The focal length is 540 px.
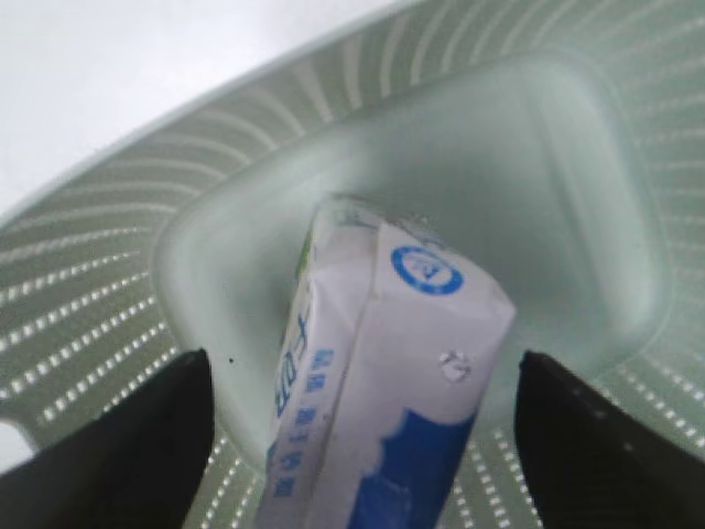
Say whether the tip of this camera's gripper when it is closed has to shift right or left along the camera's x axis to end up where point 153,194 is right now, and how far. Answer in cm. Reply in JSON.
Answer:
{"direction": "left", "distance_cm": 6.0}

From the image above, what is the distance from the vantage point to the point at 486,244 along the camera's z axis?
209 mm

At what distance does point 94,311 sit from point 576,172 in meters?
0.175

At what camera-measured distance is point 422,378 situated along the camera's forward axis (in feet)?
0.310

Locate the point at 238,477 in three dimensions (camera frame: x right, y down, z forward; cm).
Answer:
(-4.5, 8.8, 20.9)

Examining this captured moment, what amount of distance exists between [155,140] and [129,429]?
5.9cm

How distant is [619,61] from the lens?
0.175 m

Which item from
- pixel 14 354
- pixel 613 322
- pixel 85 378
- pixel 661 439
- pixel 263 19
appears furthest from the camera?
pixel 613 322

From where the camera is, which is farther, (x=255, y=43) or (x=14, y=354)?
(x=255, y=43)

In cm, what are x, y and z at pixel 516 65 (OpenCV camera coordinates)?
(5.7, -6.4, 19.3)

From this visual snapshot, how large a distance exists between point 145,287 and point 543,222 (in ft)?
0.495

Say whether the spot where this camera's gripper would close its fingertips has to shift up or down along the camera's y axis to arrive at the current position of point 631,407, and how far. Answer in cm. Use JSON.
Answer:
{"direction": "down", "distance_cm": 2.5}

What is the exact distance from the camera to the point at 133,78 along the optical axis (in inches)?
7.67

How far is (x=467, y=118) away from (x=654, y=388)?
117 mm

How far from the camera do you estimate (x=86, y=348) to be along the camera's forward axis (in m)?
0.163

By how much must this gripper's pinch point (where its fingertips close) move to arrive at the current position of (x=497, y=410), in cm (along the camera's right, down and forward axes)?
(5.5, 3.4, 10.0)

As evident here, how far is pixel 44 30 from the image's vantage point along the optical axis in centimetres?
19.1

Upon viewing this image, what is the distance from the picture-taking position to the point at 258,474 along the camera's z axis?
0.218 metres

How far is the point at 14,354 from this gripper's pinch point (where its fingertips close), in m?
0.090

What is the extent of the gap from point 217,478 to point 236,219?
0.095 metres

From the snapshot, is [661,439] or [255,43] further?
[255,43]

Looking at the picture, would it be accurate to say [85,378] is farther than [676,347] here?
No

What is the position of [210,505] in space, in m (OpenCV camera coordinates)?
(-0.050, 0.090, 0.190)

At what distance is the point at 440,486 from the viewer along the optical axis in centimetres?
9.9

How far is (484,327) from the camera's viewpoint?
0.093 m

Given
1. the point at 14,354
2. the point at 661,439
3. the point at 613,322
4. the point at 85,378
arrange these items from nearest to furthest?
1. the point at 661,439
2. the point at 14,354
3. the point at 85,378
4. the point at 613,322

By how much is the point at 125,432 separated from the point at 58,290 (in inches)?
3.24
